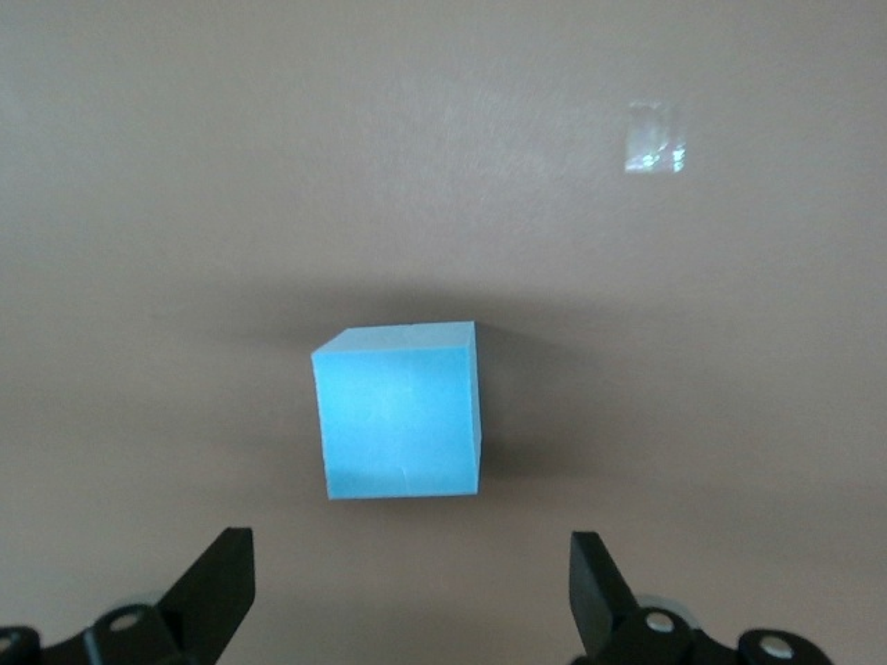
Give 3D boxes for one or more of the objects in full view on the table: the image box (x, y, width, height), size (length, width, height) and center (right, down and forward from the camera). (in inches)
blue cube: [312, 321, 169, 178]; [2.4, 2.4, 2.5]; [-0.6, 1.1, 9.2] in

